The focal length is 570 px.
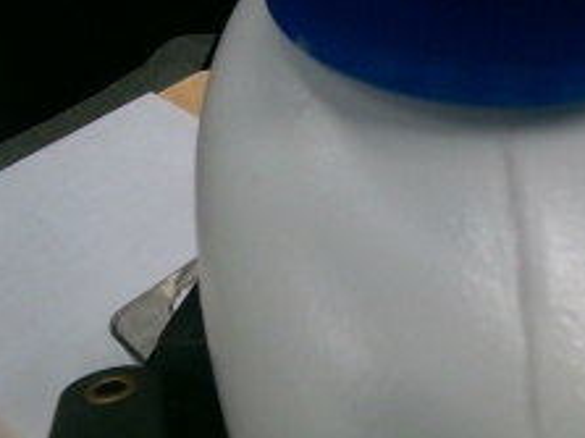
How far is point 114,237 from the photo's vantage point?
460 mm

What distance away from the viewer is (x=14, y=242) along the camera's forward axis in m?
0.462

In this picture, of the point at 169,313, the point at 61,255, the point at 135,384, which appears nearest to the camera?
the point at 135,384

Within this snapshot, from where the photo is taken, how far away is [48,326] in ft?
1.331

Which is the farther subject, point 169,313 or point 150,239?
point 150,239

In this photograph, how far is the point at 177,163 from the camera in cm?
51.5

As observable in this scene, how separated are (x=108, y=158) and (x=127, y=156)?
0.016 metres

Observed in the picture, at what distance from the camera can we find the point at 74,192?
0.498m

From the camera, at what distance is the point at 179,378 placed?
0.083 m

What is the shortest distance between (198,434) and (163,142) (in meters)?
0.473

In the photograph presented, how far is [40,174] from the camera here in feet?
1.691

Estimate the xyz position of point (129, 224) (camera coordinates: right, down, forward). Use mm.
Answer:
(-126, 5, 469)

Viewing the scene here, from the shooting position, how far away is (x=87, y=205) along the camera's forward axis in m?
0.486

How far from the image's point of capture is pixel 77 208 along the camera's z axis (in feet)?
1.590

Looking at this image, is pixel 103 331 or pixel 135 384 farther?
pixel 103 331

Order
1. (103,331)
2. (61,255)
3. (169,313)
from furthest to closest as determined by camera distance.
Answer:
(61,255)
(103,331)
(169,313)

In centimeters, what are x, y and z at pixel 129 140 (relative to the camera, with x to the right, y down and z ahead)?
(-14.4, -7.0, 54.0)

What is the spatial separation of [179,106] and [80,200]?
0.497 feet

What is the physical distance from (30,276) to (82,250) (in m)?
0.039

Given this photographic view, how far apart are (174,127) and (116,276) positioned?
17.4 centimetres

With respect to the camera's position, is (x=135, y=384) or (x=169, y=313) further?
(x=169, y=313)

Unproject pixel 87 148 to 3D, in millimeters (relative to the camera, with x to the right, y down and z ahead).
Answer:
(-179, -62, 536)
